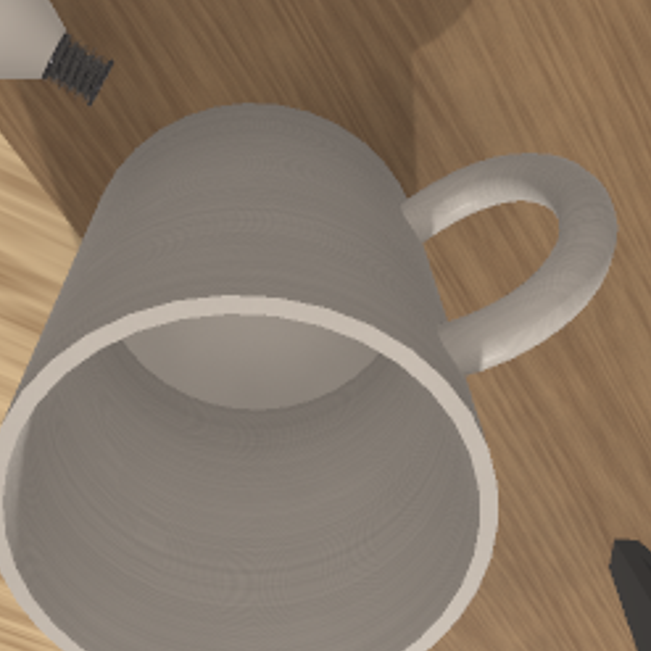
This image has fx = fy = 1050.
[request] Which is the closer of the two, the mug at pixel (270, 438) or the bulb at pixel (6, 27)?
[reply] bulb
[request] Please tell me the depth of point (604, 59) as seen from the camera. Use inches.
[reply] 9.9
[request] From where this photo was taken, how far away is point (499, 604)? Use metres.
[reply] 0.324
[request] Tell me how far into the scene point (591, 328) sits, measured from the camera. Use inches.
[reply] 11.1
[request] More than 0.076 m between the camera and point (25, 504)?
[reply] Yes.
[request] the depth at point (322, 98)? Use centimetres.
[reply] 25.3
